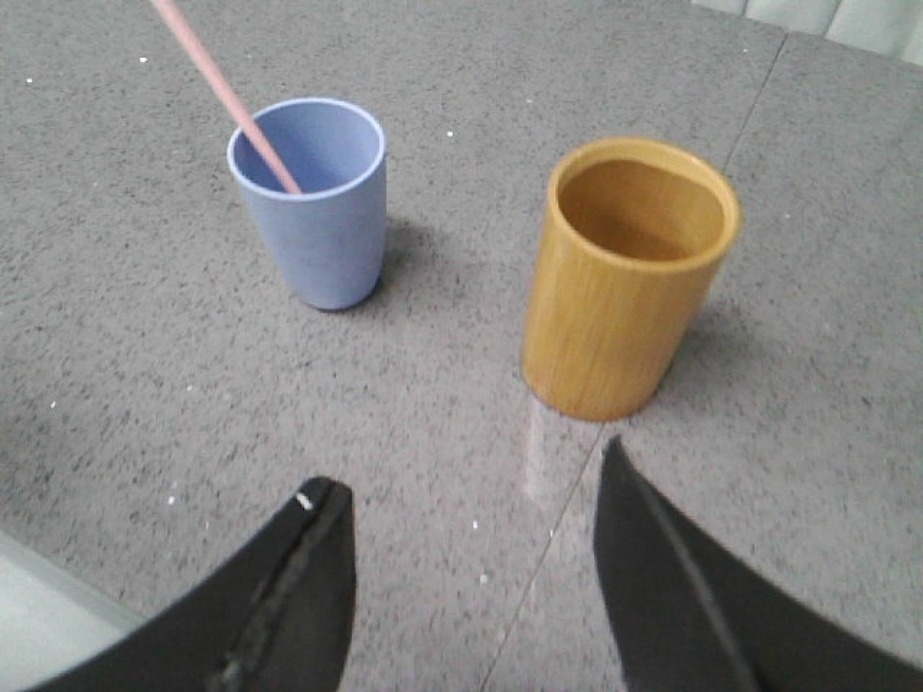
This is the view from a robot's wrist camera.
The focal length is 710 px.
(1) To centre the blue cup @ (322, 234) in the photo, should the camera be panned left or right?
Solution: left
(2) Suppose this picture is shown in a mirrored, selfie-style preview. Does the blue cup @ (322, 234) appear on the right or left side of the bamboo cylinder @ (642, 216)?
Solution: right
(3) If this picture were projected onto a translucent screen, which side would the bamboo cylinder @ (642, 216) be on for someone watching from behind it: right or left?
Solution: left
